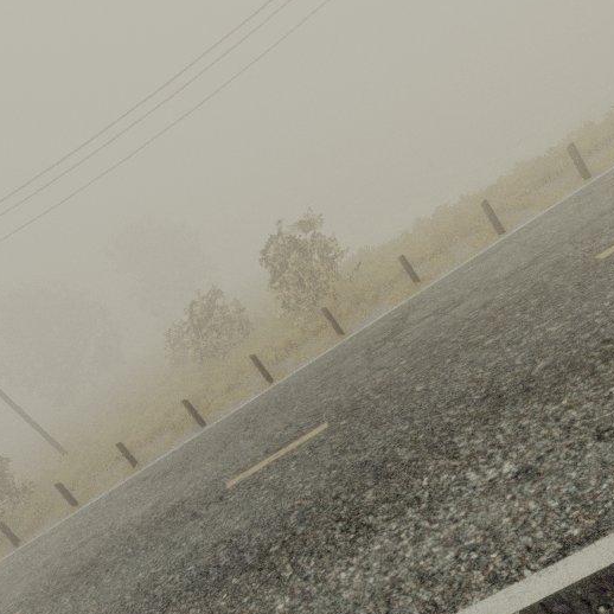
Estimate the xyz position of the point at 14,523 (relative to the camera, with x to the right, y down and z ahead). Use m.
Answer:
(-11.31, 8.32, 14.18)

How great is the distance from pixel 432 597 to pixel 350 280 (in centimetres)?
1210

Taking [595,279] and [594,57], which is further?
[594,57]

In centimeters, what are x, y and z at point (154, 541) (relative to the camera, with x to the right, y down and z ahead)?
(-278, 422, 687)

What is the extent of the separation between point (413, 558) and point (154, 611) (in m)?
3.88

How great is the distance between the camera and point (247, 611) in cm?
450

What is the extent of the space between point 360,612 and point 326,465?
7.11 feet

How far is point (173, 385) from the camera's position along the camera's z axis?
58.0ft

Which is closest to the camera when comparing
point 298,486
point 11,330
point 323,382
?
point 298,486

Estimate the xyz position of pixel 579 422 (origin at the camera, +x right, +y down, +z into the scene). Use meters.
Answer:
(2.77, 1.17, 4.18)

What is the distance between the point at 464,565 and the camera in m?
3.64

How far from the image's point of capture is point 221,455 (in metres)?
8.35

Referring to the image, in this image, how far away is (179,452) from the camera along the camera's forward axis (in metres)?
10.3

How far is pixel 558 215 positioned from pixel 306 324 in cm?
818

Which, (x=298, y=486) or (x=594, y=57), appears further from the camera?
(x=594, y=57)

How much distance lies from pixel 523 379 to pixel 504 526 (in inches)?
78.0

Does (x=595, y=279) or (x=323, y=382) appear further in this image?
(x=323, y=382)

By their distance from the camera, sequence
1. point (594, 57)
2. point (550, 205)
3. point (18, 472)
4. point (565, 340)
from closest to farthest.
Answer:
point (565, 340) → point (550, 205) → point (18, 472) → point (594, 57)

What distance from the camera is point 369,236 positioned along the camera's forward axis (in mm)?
26369

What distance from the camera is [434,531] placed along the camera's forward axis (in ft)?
13.3

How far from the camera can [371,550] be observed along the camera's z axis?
4.27 meters
